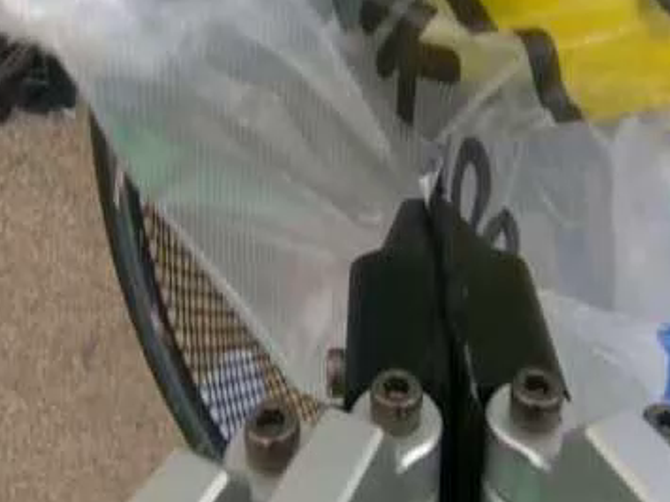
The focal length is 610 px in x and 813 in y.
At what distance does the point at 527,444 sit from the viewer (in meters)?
0.084

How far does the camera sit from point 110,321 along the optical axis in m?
0.422

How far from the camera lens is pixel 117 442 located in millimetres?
416

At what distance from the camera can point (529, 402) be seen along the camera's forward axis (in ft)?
0.282

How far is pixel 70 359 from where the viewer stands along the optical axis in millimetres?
407

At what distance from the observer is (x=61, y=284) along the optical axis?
41.0 cm

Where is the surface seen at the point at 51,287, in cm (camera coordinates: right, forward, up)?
(-18.2, 40.7, -1.8)

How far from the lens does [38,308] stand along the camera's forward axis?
15.80 inches

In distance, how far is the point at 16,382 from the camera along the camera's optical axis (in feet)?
1.281

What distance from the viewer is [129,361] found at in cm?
42.6

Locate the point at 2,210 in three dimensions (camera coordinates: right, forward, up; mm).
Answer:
(-208, 398, 20)
